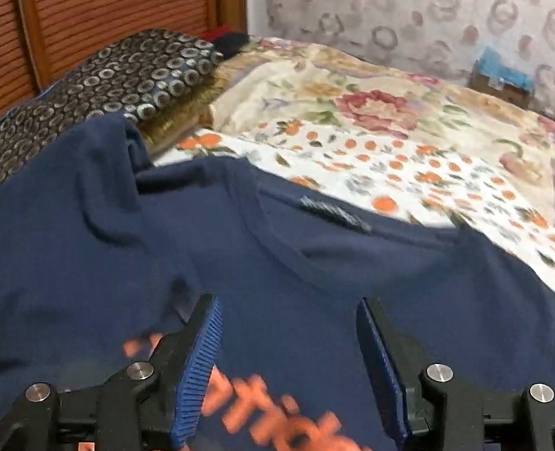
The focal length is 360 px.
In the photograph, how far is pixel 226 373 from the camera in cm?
18.5

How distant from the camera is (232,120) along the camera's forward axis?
2.936 feet

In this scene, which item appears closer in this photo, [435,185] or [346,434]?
[346,434]

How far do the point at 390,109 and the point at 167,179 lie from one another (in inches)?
34.81

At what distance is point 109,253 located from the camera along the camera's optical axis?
231 mm

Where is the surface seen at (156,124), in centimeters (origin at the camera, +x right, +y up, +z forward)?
(-11.4, 9.3, 31.3)

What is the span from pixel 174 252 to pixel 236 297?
56 mm

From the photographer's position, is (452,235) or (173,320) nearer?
(173,320)

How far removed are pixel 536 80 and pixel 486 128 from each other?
975 mm

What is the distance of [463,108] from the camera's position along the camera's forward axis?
100.7 cm

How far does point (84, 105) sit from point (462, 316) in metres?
0.349

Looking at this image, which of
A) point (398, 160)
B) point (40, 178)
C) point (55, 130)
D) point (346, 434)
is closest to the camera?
point (346, 434)

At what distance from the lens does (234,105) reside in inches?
37.07

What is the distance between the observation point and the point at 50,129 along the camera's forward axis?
26.8 centimetres

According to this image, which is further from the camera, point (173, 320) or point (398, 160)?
point (398, 160)

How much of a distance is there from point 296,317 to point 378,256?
74 millimetres

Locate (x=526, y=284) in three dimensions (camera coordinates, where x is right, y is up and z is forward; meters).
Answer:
(0.176, -0.044, 0.206)

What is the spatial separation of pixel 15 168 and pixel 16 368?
0.165 metres

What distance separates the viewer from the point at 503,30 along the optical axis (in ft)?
4.448

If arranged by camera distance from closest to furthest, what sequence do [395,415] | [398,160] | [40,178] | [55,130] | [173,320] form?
[395,415]
[173,320]
[40,178]
[55,130]
[398,160]

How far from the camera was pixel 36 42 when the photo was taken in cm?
63.9

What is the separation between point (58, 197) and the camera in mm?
229

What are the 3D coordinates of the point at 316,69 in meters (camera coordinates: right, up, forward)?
(0.136, 0.550, 1.178)
